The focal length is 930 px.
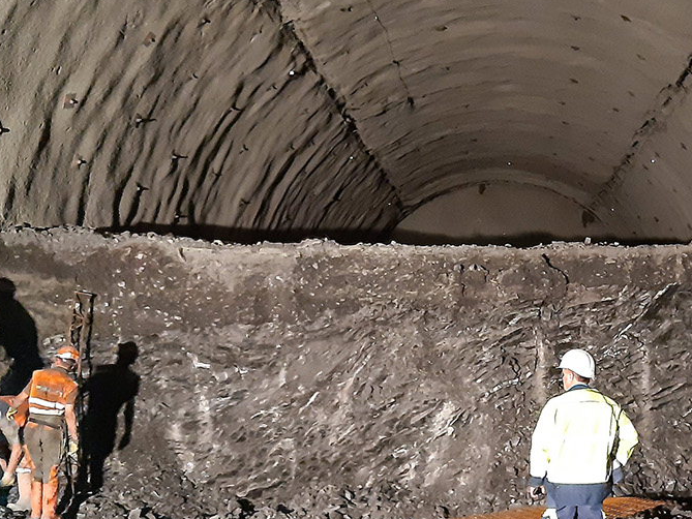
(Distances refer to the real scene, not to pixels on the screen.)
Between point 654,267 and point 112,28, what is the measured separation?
4.15 meters

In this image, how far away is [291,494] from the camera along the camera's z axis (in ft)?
21.3

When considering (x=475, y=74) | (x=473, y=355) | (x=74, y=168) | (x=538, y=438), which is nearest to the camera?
(x=538, y=438)

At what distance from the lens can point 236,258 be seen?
248 inches

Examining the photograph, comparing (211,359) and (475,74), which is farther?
(475,74)

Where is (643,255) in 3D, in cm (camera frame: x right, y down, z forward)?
(202, -3, 607)

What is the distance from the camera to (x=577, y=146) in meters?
11.5

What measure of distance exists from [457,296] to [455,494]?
1.40 meters

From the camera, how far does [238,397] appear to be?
6.44 metres

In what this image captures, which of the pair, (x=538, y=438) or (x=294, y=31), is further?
(x=294, y=31)

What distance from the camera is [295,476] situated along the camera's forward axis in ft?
21.2

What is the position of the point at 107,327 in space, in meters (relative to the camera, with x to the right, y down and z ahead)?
(-1.56, 0.46, 6.53)

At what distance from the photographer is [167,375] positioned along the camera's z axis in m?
6.51

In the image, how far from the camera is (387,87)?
9.98 m

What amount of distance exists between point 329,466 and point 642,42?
4.76 meters

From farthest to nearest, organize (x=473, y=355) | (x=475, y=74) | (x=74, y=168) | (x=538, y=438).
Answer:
1. (x=475, y=74)
2. (x=74, y=168)
3. (x=473, y=355)
4. (x=538, y=438)

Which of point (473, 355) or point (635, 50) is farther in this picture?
point (635, 50)

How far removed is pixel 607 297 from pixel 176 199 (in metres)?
4.27

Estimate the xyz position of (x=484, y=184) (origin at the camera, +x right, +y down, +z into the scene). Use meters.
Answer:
(2.14, -1.15, 14.15)

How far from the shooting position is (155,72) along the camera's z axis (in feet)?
24.9

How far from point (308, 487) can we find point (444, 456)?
3.12ft

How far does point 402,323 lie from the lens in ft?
20.6

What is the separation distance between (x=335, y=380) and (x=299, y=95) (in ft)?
12.5
